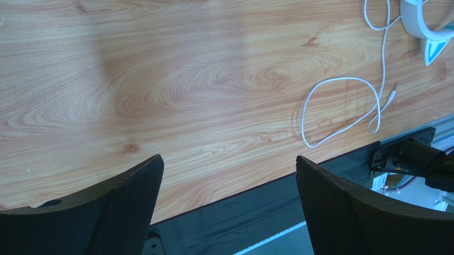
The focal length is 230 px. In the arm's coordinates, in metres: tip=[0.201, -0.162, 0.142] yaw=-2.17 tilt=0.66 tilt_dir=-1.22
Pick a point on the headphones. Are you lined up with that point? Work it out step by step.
Headphones: at (435, 39)
Going straight down, the gripper lands at: (181, 108)
Offset right in the picture ≈ 0.403 m
Offset up in the picture ≈ 0.080 m
Picture right, in the arm's axes = (cos(yaw), sin(yaw)) = (cos(-2.17), sin(-2.17)) = (-0.564, -0.826)
Picture up, in the arm's axes = (-sin(yaw), cos(yaw)) = (0.826, -0.564)
Move = offset right * picture right + offset up * picture up = 0.403 * (-0.564, -0.826) + 0.080 * (0.826, -0.564) = (-0.161, -0.378) m
Goal = tip + move = (0.201, -0.162) + (-0.161, -0.378) = (0.040, -0.540) m
Distance to move = sqrt((-0.161)^2 + (-0.378)^2) = 0.411 m
Lined up (within 0.02 m)? 0.411 >= 0.02, so no
